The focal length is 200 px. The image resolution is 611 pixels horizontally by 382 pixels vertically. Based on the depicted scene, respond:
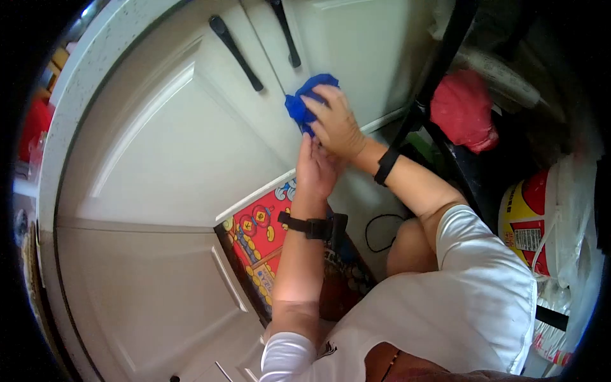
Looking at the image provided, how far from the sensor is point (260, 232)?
78.2 centimetres

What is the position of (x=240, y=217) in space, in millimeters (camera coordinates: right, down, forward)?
(-308, 56, 808)

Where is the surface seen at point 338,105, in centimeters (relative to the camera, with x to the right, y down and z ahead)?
(4.4, -16.3, 29.1)

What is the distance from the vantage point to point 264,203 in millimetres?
794

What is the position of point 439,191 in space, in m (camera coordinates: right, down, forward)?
(0.221, -0.023, 0.287)

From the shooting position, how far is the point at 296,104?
29.5cm

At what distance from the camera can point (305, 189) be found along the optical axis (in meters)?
0.360

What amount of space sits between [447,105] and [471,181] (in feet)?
0.468

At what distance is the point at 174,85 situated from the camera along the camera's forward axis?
15.2cm

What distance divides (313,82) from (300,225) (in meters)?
0.252

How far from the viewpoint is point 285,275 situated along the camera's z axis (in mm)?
331

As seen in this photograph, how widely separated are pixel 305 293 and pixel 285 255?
78 mm

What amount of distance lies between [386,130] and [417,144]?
0.709ft

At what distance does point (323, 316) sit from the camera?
68.8cm

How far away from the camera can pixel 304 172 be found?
0.363 metres

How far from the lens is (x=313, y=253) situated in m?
0.350
